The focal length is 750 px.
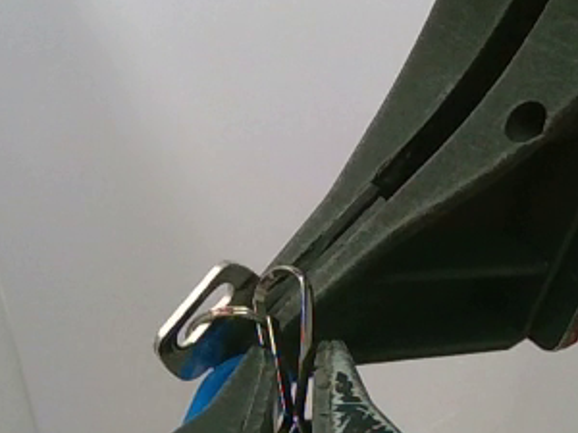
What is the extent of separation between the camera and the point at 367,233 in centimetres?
15.7

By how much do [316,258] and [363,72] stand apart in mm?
619

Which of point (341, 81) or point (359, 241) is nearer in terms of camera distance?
point (359, 241)

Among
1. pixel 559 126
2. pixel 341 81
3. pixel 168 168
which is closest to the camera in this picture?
pixel 559 126

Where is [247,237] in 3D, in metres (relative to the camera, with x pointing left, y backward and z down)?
(0.045, -0.842, 0.024)

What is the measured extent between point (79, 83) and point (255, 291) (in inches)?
30.22

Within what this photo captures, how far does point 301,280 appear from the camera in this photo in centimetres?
14.8

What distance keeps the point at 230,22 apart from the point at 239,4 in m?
0.021

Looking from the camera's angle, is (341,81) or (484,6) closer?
(484,6)

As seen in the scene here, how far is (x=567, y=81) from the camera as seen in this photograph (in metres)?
0.147

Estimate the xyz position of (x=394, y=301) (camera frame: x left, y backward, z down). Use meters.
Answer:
(-0.024, -0.171, 0.019)

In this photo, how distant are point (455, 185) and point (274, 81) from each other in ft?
2.138

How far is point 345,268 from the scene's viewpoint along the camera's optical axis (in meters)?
0.157

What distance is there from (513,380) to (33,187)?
0.601 meters

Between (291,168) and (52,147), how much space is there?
296 millimetres

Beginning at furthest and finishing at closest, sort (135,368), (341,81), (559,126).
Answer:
(135,368) > (341,81) > (559,126)

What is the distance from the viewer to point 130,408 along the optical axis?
0.957 m

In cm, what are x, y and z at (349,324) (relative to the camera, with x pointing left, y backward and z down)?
(-1.4, -16.5, 2.4)

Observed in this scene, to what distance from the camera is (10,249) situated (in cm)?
95.9

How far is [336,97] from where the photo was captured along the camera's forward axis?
0.772 m

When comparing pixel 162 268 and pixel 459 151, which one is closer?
pixel 459 151

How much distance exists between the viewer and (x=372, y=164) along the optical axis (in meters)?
0.163

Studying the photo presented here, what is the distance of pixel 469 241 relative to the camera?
0.173 metres
